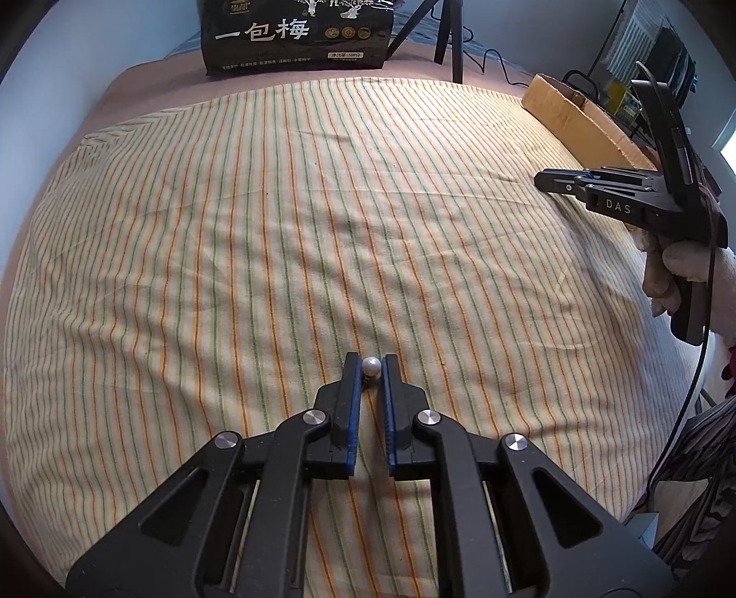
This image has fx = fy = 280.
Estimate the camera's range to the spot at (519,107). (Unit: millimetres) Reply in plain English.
The depth is 311 mm.

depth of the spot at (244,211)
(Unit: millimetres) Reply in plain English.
It's 147 mm away.

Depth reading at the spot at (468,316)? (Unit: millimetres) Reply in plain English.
Roughly 140 mm.

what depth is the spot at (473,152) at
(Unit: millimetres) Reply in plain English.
It's about 211 mm away.

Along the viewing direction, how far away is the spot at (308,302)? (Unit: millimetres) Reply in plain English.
Estimated at 130 mm.

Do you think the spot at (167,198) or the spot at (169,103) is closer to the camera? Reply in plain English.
The spot at (167,198) is closest.

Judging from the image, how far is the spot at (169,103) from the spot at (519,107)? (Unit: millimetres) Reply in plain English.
Around 460 mm.

